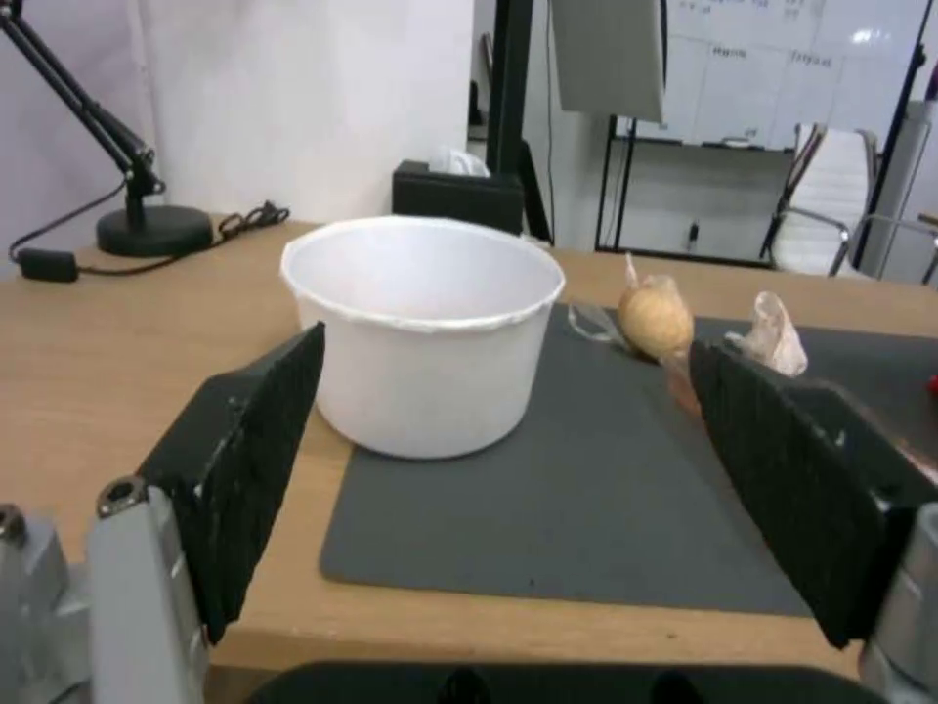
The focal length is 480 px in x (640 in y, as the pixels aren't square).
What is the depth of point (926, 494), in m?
0.07
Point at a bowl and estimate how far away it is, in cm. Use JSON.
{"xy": [422, 332], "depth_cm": 29.4}
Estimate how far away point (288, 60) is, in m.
0.78
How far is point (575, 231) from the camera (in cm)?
311.9
